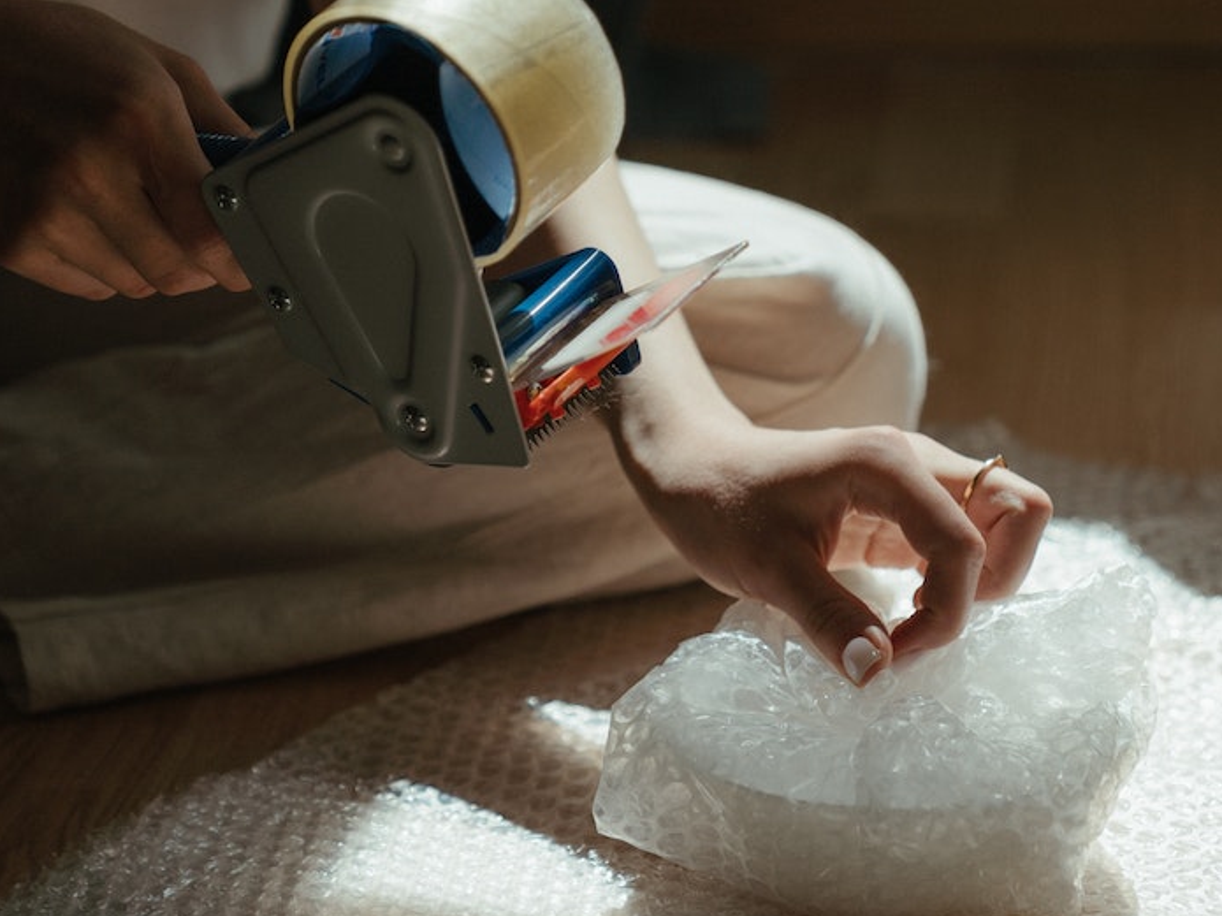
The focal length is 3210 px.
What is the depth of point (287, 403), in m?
1.351
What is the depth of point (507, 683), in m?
1.295
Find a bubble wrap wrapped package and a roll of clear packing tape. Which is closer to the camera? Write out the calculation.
Bubble wrap wrapped package: pixel (890, 758), depth ≈ 108.5 cm
Roll of clear packing tape: pixel (473, 71), depth ≈ 92.0 cm
Depths: 92.0 < 108.5
Answer: roll of clear packing tape
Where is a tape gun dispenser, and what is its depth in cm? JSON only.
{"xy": [442, 199], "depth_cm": 94.5}
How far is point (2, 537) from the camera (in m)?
1.353
